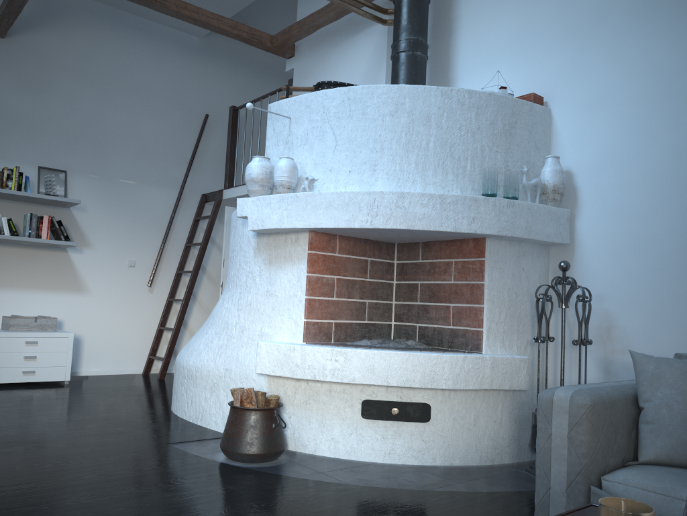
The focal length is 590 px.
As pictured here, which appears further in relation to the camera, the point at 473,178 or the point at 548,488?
the point at 473,178

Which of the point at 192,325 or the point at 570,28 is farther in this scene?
the point at 192,325

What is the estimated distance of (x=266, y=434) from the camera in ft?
11.0

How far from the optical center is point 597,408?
2.37 meters

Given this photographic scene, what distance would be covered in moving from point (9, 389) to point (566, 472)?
16.4ft

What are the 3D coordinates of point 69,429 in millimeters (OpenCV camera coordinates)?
(-1817, 1136, 3944)

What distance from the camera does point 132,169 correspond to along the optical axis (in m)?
7.02

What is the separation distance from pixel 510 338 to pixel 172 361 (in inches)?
189

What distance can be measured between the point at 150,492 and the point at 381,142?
92.1 inches

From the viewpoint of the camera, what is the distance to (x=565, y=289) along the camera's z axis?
3.50 metres

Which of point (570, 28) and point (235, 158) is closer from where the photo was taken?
point (570, 28)

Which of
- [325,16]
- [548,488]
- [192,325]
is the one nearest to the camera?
[548,488]

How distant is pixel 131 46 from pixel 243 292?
4365 mm

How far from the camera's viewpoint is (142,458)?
333 centimetres

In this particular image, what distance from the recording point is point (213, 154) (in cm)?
770

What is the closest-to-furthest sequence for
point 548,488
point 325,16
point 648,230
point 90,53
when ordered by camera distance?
point 548,488, point 648,230, point 325,16, point 90,53

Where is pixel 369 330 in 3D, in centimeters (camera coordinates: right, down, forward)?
(18, 50, 407)

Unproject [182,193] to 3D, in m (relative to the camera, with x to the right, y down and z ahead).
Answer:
(-2.00, -0.80, 7.42)

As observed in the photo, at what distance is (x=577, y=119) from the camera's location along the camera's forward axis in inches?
153

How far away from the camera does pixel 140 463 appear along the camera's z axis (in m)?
3.22

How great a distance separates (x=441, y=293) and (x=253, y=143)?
4.92 m

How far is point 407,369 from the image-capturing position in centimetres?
344

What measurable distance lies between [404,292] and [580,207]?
1.28 metres
